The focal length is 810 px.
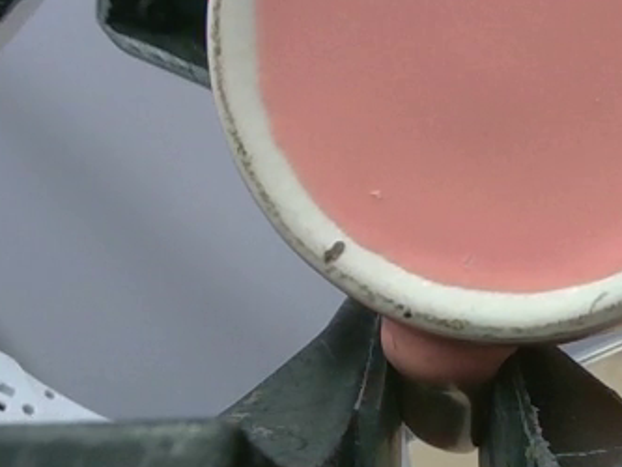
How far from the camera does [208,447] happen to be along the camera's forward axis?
1.40 inches

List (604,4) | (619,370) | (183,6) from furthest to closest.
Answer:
(619,370)
(183,6)
(604,4)

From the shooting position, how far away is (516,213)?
7.3 centimetres

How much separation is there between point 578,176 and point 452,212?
1.2cm

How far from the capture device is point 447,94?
0.074 meters

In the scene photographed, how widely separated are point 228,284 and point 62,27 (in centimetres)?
24.3

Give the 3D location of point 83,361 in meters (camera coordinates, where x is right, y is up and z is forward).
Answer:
(-0.192, -0.109, 0.750)

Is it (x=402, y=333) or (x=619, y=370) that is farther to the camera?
(x=619, y=370)

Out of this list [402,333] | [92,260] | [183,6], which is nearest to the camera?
[402,333]

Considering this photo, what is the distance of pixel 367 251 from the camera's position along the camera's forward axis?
78 millimetres

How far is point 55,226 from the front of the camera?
27.16 inches

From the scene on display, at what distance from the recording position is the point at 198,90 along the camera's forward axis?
0.634 meters

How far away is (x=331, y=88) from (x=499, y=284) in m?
0.025

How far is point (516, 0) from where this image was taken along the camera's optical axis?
7.0 centimetres

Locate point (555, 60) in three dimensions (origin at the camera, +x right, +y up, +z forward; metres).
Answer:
(0.022, 0.016, 0.070)

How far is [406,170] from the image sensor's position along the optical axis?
76 millimetres

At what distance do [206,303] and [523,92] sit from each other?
664mm

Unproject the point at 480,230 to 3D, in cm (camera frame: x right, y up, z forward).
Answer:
(1.6, 0.0, 7.5)

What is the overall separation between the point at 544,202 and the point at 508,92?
0.011m

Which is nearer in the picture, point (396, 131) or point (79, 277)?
point (396, 131)

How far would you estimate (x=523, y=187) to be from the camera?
0.238ft

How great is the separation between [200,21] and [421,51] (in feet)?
0.426
